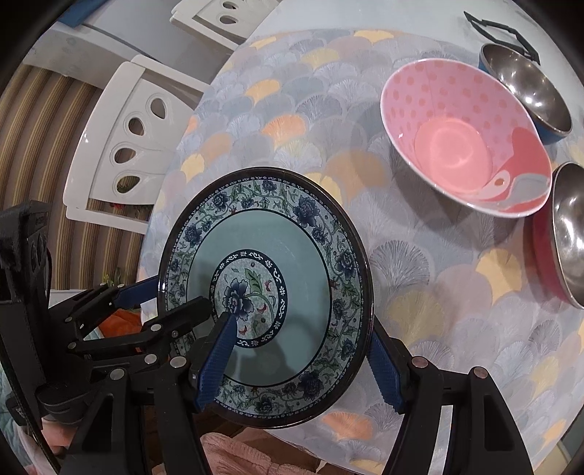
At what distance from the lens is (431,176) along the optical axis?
0.524ft

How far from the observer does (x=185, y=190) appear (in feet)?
0.930

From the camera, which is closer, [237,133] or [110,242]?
[237,133]

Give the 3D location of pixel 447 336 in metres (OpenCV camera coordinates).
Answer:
(0.125, 0.065, 0.143)

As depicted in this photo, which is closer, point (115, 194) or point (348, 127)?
point (348, 127)

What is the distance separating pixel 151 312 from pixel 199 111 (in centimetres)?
33.3

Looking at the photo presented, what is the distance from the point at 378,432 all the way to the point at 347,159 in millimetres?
267

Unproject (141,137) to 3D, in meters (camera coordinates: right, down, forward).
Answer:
(-0.307, -0.240, 0.339)

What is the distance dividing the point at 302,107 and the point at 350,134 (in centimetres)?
7.4

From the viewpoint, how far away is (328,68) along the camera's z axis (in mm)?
213

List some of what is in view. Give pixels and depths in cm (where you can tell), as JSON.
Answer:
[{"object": "pink fabric", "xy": [248, 456]}, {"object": "pink dotted bowl", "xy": [464, 135], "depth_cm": 14.3}, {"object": "blue floral plate", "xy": [292, 255]}, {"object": "fan-patterned cloth", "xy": [438, 292], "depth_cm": 15.2}]

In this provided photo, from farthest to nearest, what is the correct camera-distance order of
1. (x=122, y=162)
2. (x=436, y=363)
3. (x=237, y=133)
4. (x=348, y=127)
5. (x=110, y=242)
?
1. (x=110, y=242)
2. (x=122, y=162)
3. (x=237, y=133)
4. (x=348, y=127)
5. (x=436, y=363)

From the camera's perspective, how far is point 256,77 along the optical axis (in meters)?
0.257

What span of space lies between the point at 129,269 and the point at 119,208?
1.095 meters

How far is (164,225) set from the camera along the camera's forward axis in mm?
296

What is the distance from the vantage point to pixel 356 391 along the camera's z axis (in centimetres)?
17.1

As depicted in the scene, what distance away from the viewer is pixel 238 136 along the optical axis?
258 mm

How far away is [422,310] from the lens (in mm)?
156
